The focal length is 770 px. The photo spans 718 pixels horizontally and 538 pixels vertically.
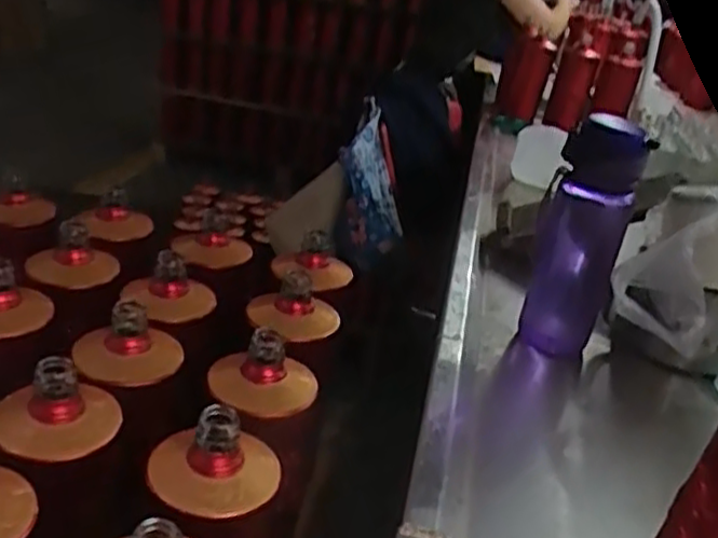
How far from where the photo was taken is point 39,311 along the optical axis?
0.589m

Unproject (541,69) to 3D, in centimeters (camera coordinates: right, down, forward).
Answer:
(41.8, -45.9, 179.3)

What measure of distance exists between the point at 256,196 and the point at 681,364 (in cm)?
133.8

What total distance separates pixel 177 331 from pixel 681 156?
1.138m

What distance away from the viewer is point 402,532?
510mm

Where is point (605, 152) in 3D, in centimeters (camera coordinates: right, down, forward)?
(22.9, -10.9, 73.1)

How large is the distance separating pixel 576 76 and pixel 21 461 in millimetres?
1674

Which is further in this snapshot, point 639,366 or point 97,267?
point 639,366

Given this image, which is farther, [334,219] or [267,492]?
[334,219]

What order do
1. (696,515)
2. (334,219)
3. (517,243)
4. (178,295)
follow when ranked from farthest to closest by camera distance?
(334,219)
(517,243)
(178,295)
(696,515)

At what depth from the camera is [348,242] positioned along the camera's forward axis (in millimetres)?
1417

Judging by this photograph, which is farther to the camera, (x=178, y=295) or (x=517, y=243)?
(x=517, y=243)

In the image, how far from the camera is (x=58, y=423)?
1.544 ft

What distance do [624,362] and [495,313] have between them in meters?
0.156

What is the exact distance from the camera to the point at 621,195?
740mm

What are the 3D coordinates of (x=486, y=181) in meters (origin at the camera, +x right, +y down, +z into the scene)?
(0.217, -0.149, 1.327)

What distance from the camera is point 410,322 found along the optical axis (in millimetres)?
1475

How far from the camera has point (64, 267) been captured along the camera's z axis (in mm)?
641

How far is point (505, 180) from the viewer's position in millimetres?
1400

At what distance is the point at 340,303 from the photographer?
55.72 inches

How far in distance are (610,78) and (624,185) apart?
112.4cm

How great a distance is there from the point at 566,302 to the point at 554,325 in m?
0.026

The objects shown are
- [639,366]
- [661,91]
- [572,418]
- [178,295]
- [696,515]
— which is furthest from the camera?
[661,91]
